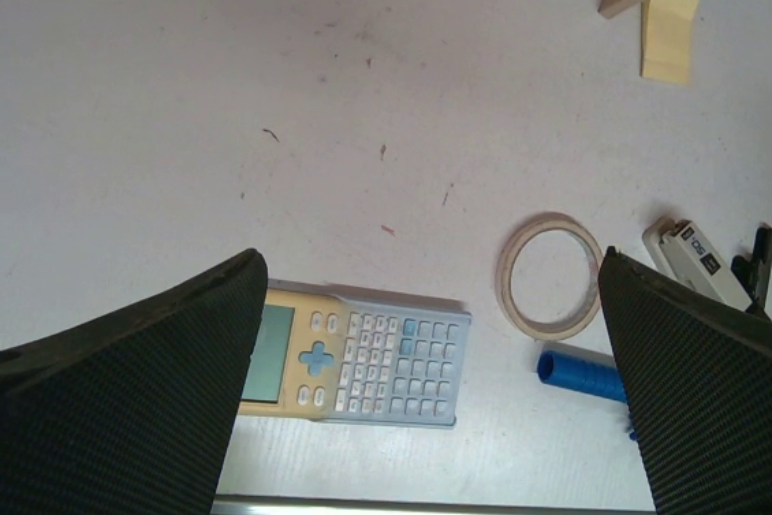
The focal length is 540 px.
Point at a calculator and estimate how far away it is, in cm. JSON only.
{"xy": [335, 358], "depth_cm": 34.4}
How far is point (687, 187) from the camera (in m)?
0.47
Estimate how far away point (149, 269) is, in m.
0.32
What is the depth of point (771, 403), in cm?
7.5
